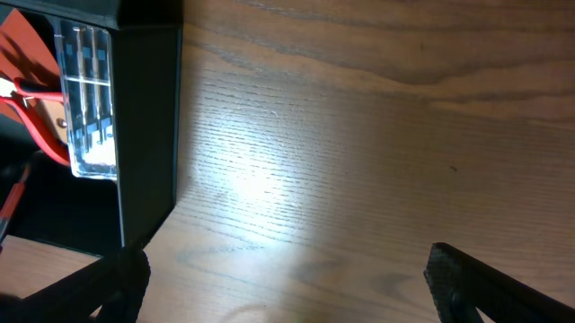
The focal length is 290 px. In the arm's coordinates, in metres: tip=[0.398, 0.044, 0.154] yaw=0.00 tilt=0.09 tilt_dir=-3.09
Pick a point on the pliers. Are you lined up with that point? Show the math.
Pliers: at (19, 90)
Where the gripper would land: (304, 119)
Gap right in the picture ≈ -0.223 m
Gap up in the picture ≈ 0.025 m
Picture right, in the arm's axes = (cos(yaw), sin(yaw)) = (cos(0.00), sin(0.00)) = (1.000, 0.000)
Picture up, in the arm's axes = (-sin(yaw), cos(yaw)) = (0.000, 1.000)
Move = gap right * picture right + gap up * picture up = -0.223 * (1.000, 0.000) + 0.025 * (0.000, 1.000) = (-0.223, 0.025) m
Goal = tip + move = (0.398, 0.044) + (-0.223, 0.025) = (0.175, 0.069) m
Distance to move = sqrt((-0.223)^2 + 0.025^2) = 0.224 m
Lined up (within 0.02 m)? 0.224 >= 0.02, so no
